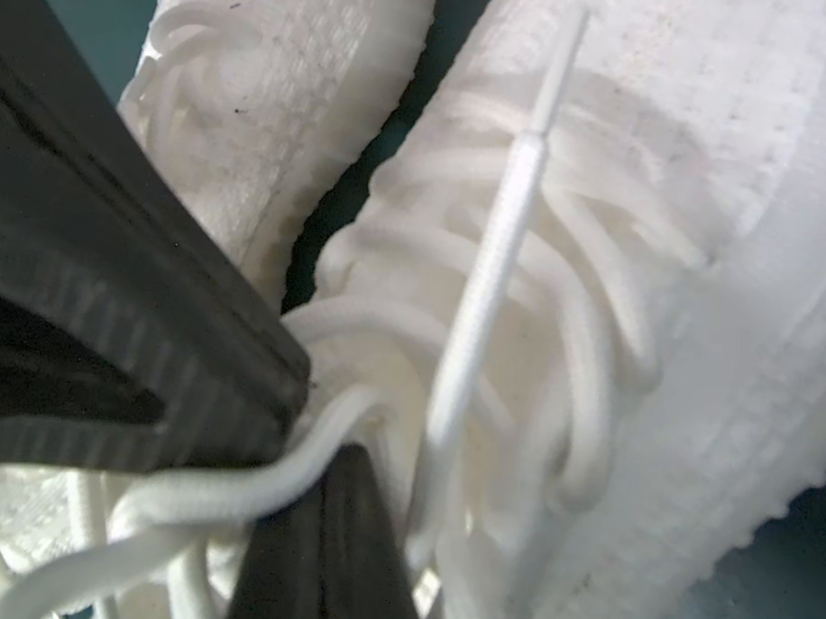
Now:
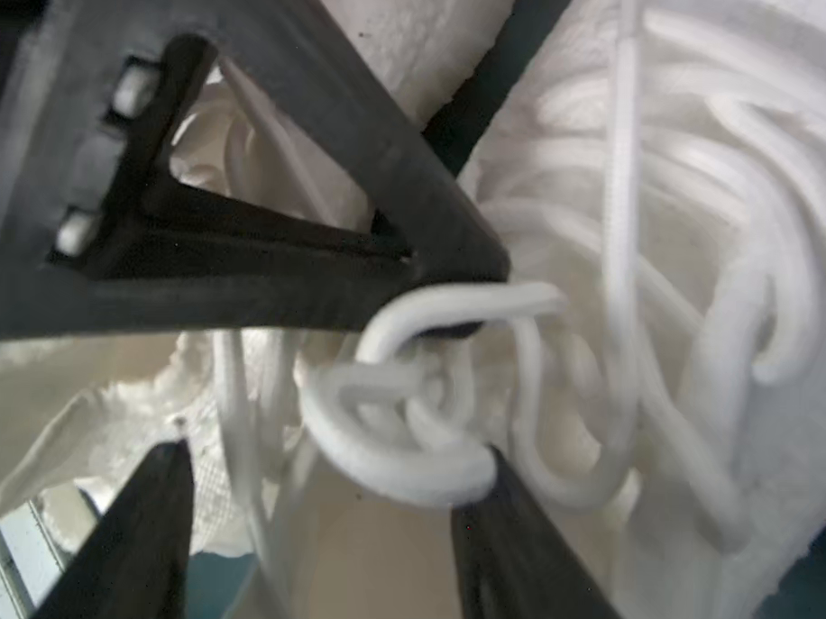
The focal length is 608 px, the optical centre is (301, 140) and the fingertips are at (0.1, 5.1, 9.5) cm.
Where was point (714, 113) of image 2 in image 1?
[550, 204]
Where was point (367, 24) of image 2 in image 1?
[243, 100]
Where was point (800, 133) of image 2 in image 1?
[624, 235]
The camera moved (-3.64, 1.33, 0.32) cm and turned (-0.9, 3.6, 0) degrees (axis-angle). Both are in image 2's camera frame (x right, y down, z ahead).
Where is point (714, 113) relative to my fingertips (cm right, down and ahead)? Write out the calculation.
Match in image 1: (550, 204)
Lens distortion: small
With the camera's turn undone = (550, 204) rotated by (0.9, -3.6, 0) degrees = (506, 193)
Shift in x = 506 − 714 = -208 px
Pixels from centre = 506 − 301 = 205 px
Depth = (focal length × move right − pixels from centre × move ahead) / shift = (608 × (-3.64) − 205 × 0.32) / (-208) = (-2213.12 − 65.6) / (-208) = -2278.72 / (-208) = 11.0 cm
Right of the camera = (x − centre x) × depth / focal length = (714 − 301) × 11.0 / 608 = 7.5 cm
Down from the camera = (y − centre y) × depth / focal length = (113 − 140) × 11.0 / 608 = -0.5 cm
Offset = (right, down, depth) − fingertips = (7.5, -0.5, 11.0) − (0.1, 5.1, 9.5) = (7.4, -5.6, 1.5) cm
Between the fingers? no
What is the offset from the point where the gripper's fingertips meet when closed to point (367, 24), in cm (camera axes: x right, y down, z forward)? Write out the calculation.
Match in image 1: (243, 100)
Lens distortion: small
With the camera's turn undone = (243, 100) rotated by (0.9, -3.6, 0) degrees = (204, 90)
Shift in x = 204 − 367 = -163 px
Pixels from centre = 204 − 301 = -97 px
Depth = (focal length × move right − pixels from centre × move ahead) / shift = (608 × (-3.64) − (-97) × 0.32) / (-163) = (-2213.12 − (-31.04)) / (-163) = -2182.08 / (-163) = 13.4 cm
Right of the camera ≈ 1.5 cm
Down from the camera ≈ -2.4 cm
Offset = (right, down, depth) − fingertips = (1.5, -2.4, 13.4) − (0.1, 5.1, 9.5) = (1.4, -7.5, 3.9) cm
Between the fingers? no
